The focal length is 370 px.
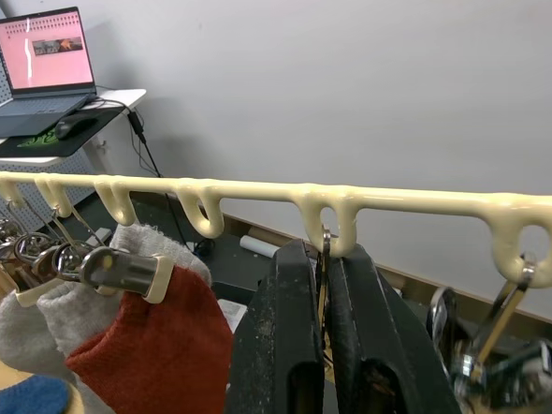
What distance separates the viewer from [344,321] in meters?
0.068

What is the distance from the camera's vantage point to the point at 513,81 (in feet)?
2.129

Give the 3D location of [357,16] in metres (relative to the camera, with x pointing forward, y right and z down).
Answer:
(0.727, 0.165, -0.384)

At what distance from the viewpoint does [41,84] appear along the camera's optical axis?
109.9 cm

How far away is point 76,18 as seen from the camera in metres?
1.026

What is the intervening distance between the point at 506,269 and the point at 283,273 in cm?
4.7

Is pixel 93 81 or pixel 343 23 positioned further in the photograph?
pixel 93 81

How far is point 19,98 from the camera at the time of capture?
112.6cm

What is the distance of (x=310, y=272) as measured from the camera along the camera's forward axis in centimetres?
7.8

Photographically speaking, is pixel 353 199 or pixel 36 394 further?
pixel 36 394

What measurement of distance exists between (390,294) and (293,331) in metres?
0.023

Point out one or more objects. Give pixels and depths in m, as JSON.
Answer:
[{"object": "laptop", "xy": [50, 66], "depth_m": 1.079}, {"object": "metal clip", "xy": [323, 269], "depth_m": 0.082}]

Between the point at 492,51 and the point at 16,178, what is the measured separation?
0.750 metres

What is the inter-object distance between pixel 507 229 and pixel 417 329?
2.8cm

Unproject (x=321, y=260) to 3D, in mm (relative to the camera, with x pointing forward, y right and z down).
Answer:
(85, 11, 13)

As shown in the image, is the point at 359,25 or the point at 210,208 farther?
the point at 359,25

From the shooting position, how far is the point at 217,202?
0.325 ft

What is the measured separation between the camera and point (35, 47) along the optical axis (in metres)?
1.075
